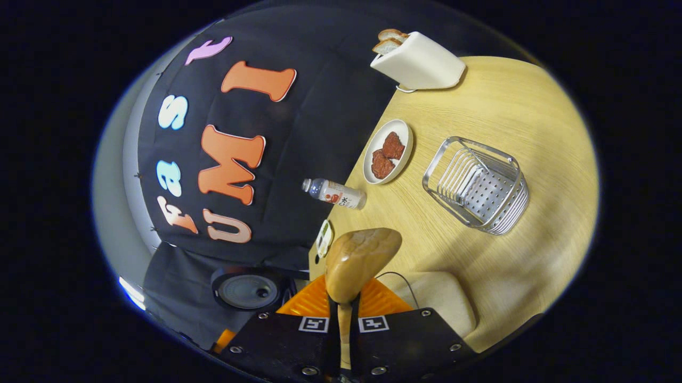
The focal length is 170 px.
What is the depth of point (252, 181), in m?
0.673
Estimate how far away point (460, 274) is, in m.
0.168
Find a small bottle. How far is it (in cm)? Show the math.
Pixel: (325, 190)
Endpoints: (303, 184), (365, 202)
Size in pixels = sqrt((365 - 303)^2 + (202 - 184)^2) = 65 px
Physical size: about 18.2 cm
Depth = focal length * physical size / size in pixels = 170 * 18.2 / 65 = 47.6 cm
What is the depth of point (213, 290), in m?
0.295
